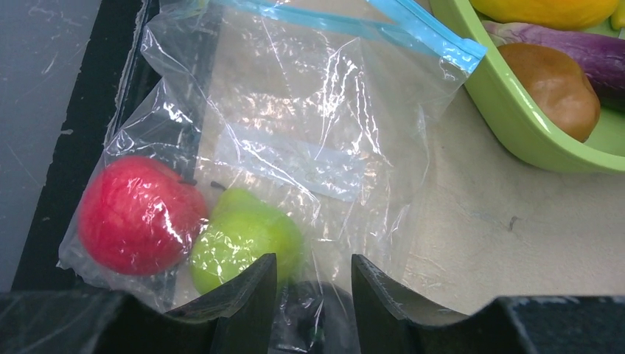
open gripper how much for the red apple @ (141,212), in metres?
Close to 0.074 m.
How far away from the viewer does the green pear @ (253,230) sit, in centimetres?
Looks like 19.2 cm.
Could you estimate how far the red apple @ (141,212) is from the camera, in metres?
I'd estimate 0.188 m.
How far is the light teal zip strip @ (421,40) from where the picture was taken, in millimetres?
I'd say 177 mm.
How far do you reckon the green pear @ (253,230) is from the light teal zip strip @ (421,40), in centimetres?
That's roughly 14.5 cm.
